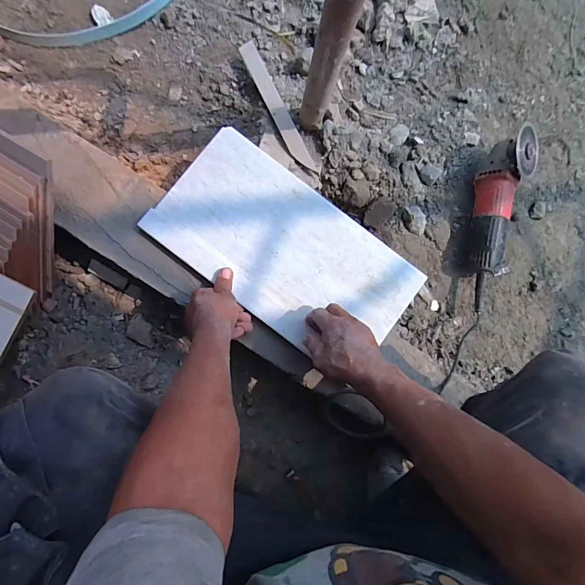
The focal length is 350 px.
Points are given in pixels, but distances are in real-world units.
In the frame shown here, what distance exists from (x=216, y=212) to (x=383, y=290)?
0.286 meters

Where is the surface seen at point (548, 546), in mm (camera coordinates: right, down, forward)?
(172, 171, 235)

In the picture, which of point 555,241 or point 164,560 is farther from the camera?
point 555,241

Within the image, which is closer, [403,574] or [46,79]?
[403,574]

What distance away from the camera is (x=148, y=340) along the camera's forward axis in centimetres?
61.3

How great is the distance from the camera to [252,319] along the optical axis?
0.529 metres

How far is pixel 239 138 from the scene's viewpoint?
0.545m

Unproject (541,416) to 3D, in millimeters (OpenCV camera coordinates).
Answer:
(236, 117, 332)

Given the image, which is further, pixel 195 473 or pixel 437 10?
pixel 437 10

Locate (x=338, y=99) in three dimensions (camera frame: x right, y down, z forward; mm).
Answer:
(88, -374, 677)

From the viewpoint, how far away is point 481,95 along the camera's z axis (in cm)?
73.5

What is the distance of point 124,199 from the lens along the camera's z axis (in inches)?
20.99

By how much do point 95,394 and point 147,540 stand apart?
0.153 m

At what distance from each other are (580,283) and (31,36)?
3.858ft

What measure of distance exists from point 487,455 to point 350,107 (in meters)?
0.636

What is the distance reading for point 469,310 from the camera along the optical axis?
27.02 inches

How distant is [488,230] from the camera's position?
635mm

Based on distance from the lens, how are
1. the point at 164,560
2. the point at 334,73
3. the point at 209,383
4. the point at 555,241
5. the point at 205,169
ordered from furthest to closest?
the point at 555,241
the point at 205,169
the point at 334,73
the point at 209,383
the point at 164,560

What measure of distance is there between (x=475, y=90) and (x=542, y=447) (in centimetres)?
72.1

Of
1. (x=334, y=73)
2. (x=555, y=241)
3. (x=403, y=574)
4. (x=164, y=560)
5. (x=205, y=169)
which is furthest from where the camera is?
(x=555, y=241)

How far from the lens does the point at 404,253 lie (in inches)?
26.27

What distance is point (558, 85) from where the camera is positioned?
2.520 feet

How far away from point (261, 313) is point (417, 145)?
46.5 centimetres
